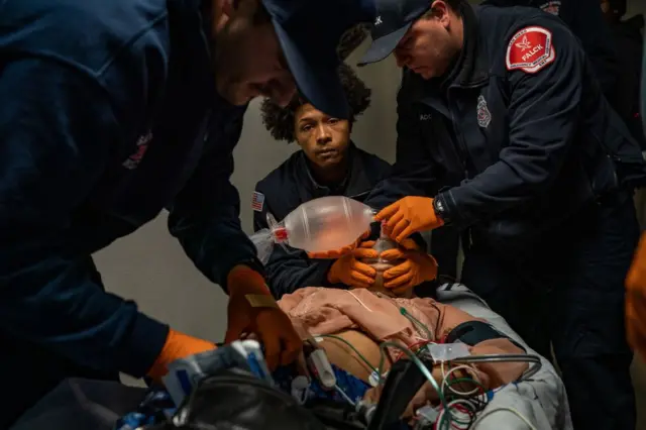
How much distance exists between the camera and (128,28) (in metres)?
0.64

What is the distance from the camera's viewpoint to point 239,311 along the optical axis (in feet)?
3.74

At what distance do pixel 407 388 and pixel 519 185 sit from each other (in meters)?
0.76

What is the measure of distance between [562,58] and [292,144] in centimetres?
115

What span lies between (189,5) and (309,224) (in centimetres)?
112

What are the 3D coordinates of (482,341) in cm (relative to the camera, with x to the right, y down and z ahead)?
(37, 30, 135)

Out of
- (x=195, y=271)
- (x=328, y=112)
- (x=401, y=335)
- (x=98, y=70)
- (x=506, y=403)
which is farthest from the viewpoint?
(x=195, y=271)

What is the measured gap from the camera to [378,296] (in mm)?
1576

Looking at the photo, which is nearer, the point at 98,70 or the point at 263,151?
the point at 98,70

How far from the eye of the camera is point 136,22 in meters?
0.65

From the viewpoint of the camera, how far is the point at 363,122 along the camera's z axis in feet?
8.08

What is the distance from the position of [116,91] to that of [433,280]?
1.31 metres

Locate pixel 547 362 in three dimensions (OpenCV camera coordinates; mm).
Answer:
(529, 348, 1358)

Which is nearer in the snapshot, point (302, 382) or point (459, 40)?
point (302, 382)

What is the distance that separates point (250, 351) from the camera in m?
0.91

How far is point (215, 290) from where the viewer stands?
220 cm

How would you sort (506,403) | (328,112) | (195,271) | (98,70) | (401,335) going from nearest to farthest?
(98,70) → (328,112) → (506,403) → (401,335) → (195,271)

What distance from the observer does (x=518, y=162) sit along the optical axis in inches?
56.6

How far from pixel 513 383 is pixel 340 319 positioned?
1.37ft

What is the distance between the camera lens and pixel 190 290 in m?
2.14

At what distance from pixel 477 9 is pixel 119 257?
137 centimetres

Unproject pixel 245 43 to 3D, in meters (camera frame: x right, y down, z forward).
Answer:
(-0.10, -0.23, 0.77)
